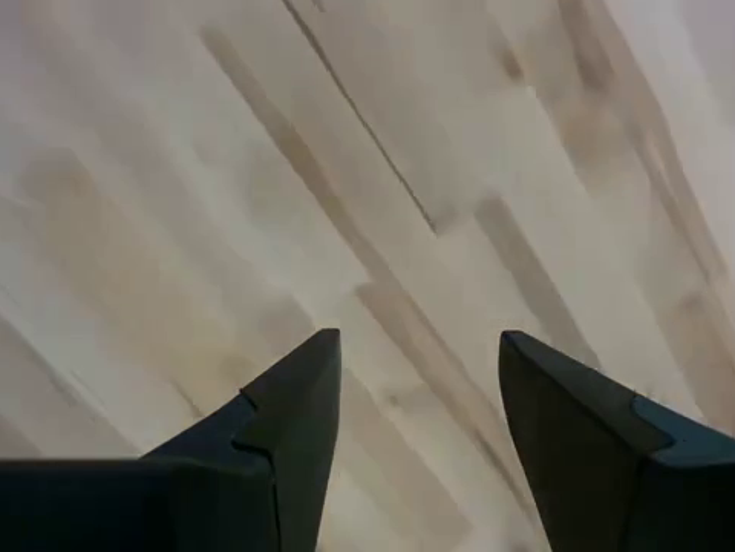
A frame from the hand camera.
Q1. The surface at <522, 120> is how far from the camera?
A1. It's about 0.271 m away.

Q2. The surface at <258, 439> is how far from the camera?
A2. It's about 0.063 m away.

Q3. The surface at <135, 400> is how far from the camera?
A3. It's about 0.299 m away.

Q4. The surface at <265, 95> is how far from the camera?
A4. It's about 0.258 m away.

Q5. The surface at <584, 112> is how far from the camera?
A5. It's about 0.272 m away.

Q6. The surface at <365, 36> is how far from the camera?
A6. It's about 0.253 m away.

